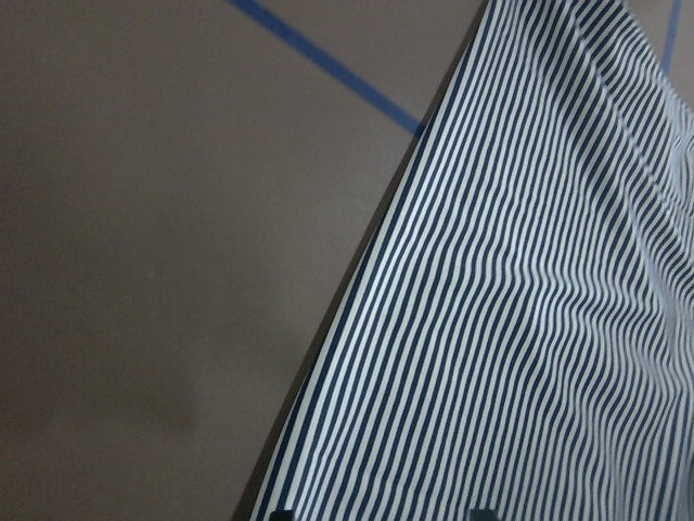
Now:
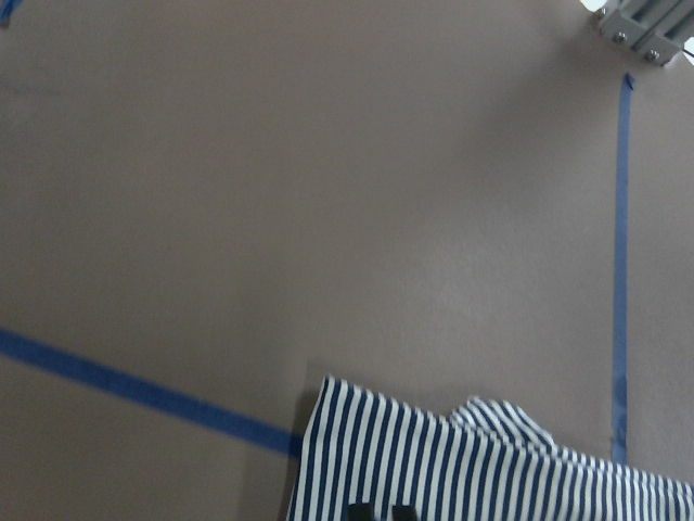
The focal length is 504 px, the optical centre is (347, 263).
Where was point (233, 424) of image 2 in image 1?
[377, 109]
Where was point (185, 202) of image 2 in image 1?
out of view
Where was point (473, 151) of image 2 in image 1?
out of view
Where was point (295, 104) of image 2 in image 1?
out of view
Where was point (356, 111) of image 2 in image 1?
out of view
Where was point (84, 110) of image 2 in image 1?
out of view
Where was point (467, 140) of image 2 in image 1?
out of view
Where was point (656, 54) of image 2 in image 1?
out of view
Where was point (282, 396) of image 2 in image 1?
[414, 101]
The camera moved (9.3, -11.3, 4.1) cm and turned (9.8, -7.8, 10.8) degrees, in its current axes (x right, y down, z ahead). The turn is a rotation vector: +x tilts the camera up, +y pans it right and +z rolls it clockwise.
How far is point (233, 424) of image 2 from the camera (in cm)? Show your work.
Same point in image 1: (377, 109)
Lens distortion: small
With the camera's turn undone = (377, 109) rotated by (-9.8, 7.8, -10.8) degrees = (423, 188)
Parallax in y = 188 − 424 = -236 px
Pixels from centre = 188 − 263 = -75 px
Depth = (focal length × move down − pixels from centre × move ahead) / parallax = (504 × (-11.3) − (-75) × 4.1) / (-236) = (-5695.2 − (-307.5)) / (-236) = -5387.7 / (-236) = 22.8 cm
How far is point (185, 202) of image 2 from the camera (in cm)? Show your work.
Same point in image 1: out of view, so can't triangulate
Depth ≈ 26.4 cm
